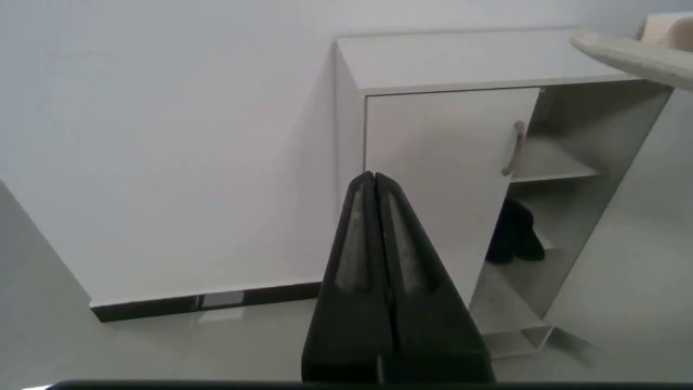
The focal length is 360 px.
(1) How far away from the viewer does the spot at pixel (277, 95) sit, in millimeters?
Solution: It's 704 mm away.
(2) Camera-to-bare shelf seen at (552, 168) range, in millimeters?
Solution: It's 678 mm away.
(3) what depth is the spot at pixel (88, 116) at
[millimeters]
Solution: I'd say 679 mm.
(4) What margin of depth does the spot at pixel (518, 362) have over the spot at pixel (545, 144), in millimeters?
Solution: 182 mm farther.
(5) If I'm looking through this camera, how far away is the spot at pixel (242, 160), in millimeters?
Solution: It's roughly 784 mm from the lens.
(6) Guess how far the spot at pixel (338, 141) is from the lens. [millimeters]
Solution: Estimated at 746 mm.
